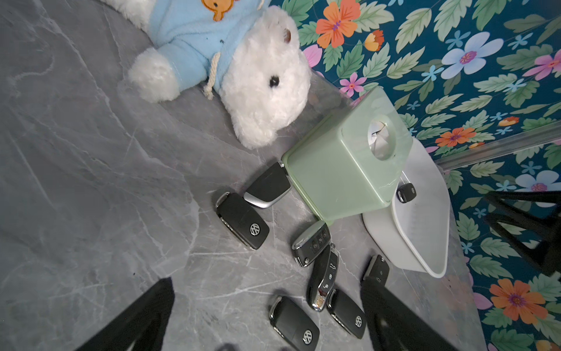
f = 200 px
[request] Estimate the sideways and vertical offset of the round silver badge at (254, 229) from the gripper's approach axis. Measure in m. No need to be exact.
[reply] left by 0.02 meters, down by 0.06 meters
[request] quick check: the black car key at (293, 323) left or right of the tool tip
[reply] right
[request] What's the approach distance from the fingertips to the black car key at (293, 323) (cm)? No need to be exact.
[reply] ~6 centimeters
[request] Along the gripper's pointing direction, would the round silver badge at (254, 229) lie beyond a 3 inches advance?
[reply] yes
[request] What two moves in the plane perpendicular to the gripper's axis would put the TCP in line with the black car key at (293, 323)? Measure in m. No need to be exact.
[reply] right by 0.02 meters, down by 0.14 meters
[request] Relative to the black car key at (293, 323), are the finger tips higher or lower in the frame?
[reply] higher
